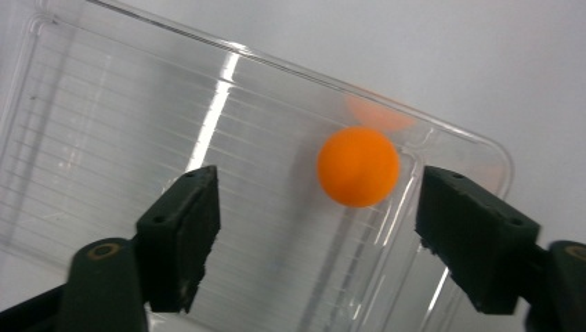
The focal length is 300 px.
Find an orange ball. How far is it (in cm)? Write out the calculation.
Pixel: (358, 157)
Endpoints: (357, 127), (357, 206)
Size in pixels = 206 − 127 = 79 px
True size ≈ 3.8 cm
Distance from the camera = focal length × true size / size in pixels = 300 × 3.8 / 79 = 14.4 cm
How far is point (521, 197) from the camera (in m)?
0.174
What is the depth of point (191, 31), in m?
0.185
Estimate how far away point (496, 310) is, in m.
0.073
